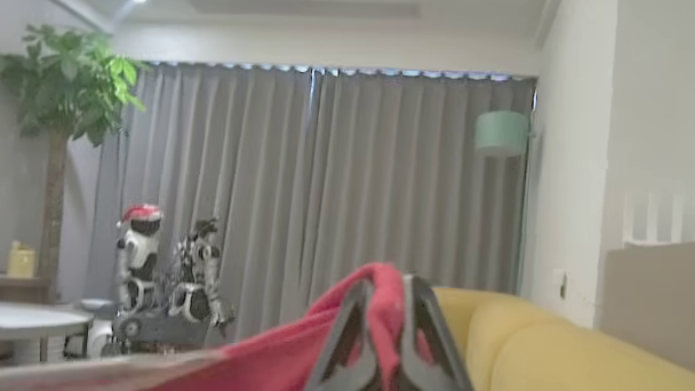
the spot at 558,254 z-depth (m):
2.32
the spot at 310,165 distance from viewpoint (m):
3.93
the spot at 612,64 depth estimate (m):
1.77
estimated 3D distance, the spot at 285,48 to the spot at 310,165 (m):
0.84
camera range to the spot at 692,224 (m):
1.61
